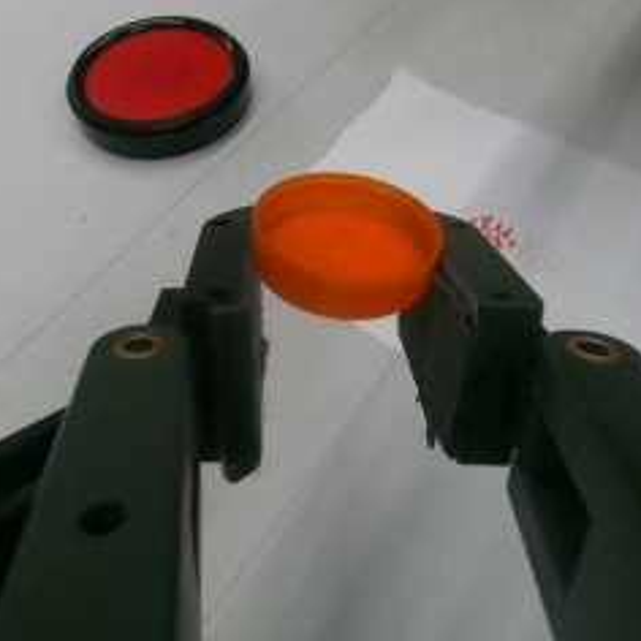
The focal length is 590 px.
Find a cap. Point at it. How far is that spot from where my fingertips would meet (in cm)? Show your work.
Where the fingertips would meet: pixel (319, 289), depth ≈ 10.8 cm
Cap: pixel (158, 77), depth ≈ 21.9 cm
Forward = object depth - fingertip depth = 21.9 - 10.8 = 11.1 cm
Right of the fingertips ≈ -5.5 cm
Down from the fingertips ≈ -8.4 cm
Distance = sqrt(forward^2 + right^2 + down^2) = sqrt(11.1^2 + (-5.5)^2 + (-8.4)^2) = 15.0 cm
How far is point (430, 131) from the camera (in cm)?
21.5
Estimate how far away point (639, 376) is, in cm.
6.8
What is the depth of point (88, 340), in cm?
17.5
